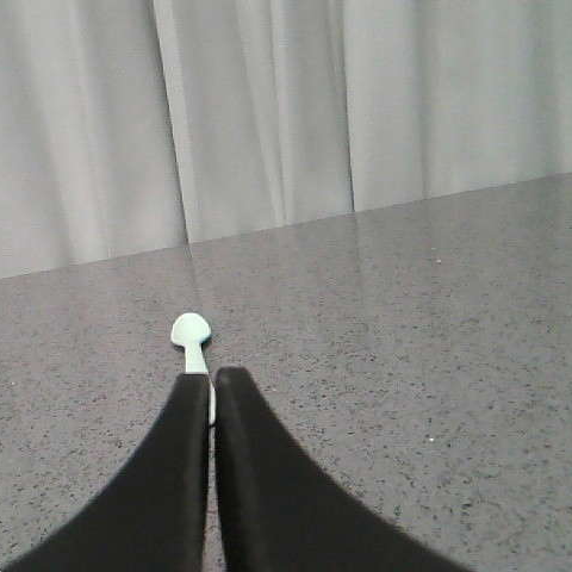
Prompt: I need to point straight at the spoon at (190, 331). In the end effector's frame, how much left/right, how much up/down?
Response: left by 1.0 centimeters, down by 15.7 centimeters

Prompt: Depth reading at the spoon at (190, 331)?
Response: 47.6 centimeters

